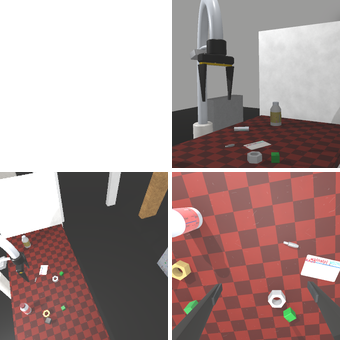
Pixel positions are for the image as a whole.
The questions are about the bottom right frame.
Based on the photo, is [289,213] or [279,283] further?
[279,283]

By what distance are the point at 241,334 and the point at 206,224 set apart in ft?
1.079

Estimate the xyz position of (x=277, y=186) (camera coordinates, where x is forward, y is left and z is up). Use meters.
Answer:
(0.276, -0.042, 0.136)

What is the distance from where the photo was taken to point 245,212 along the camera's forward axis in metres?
0.300

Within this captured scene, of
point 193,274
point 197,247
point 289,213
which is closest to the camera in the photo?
point 289,213

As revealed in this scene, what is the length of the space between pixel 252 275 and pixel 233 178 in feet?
0.698

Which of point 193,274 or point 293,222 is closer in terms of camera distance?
point 293,222

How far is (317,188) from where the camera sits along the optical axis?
269 millimetres

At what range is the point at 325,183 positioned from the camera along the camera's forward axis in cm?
26.4

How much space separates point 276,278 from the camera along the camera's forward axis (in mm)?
350

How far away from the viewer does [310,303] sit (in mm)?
366

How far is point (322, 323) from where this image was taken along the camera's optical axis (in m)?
0.386

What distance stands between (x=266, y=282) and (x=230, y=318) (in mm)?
161

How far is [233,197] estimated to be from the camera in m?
0.293

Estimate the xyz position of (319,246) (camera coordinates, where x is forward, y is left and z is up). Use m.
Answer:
(0.309, -0.143, 0.021)

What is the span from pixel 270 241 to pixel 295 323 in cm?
25.0

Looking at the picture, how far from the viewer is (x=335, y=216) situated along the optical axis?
28.3 centimetres
